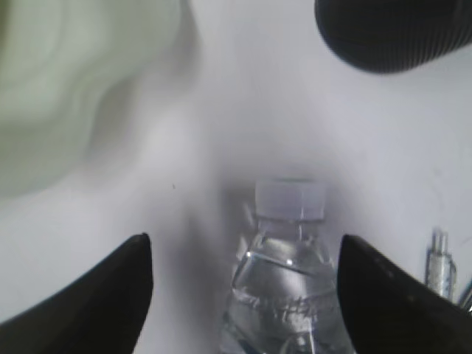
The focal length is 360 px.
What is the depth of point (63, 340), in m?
0.07
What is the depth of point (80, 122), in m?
0.20
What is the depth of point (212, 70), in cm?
20.5
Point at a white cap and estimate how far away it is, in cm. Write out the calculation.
Location: (287, 199)
Endpoints: (255, 198), (325, 201)
Apparent size = √((325 − 255)² + (201 − 198)²) = 70 px
True size ≈ 4.0 cm
Distance = focal length × true size / apparent size = 360 × 4.0 / 70 = 20.6 cm
